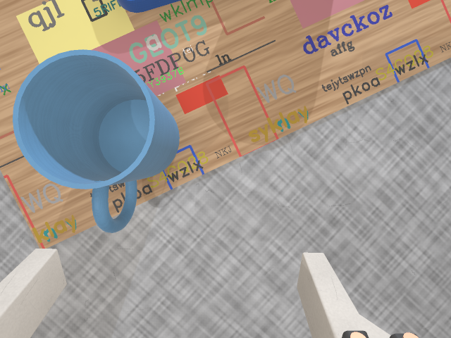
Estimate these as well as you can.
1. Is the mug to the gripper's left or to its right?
Left.
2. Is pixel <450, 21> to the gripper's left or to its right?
Right.
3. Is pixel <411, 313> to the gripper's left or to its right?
Right.
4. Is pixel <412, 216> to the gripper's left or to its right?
Right.
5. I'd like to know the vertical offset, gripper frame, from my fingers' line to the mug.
Up: 20 millimetres.
